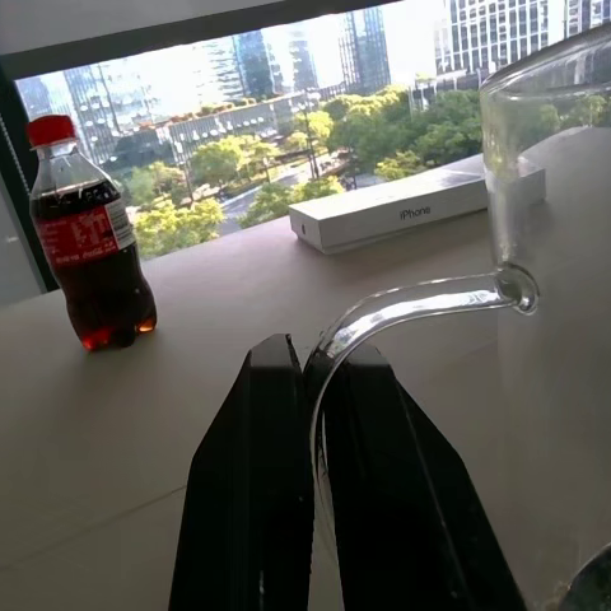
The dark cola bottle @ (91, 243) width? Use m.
0.057 m
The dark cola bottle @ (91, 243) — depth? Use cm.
31.3 cm
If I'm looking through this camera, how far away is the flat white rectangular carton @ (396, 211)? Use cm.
43.7 cm
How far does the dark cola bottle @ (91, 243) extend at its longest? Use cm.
15.6 cm
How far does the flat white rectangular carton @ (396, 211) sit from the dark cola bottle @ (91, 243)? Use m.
0.260 m
